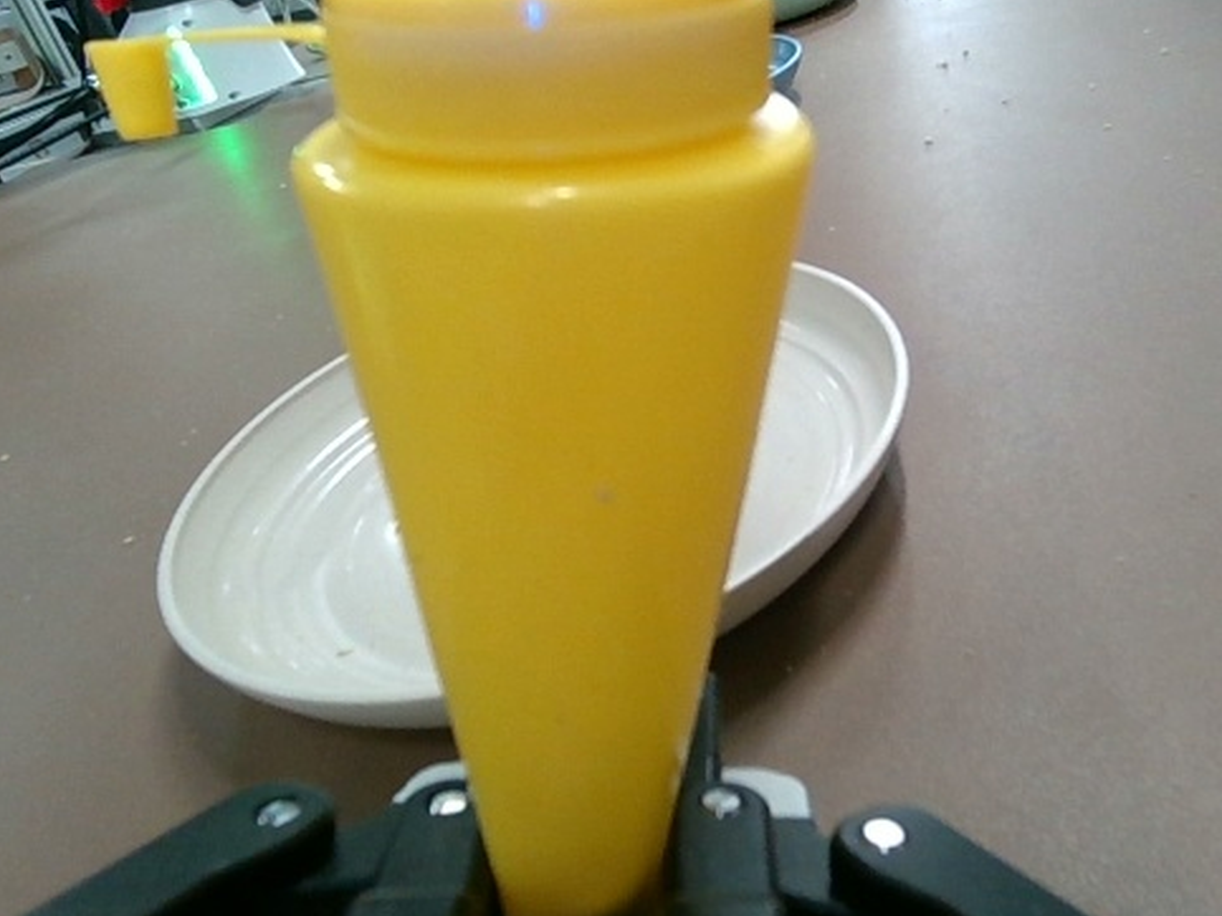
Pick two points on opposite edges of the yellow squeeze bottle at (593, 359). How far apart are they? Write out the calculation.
Real size ~ 3.2 cm
Endpoints: (373, 421), (780, 308)
Size in the image = sqrt((780 - 373)**2 + (421 - 308)**2) = 422 px
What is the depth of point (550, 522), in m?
0.075
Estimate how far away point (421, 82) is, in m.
0.064
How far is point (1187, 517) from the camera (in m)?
0.213
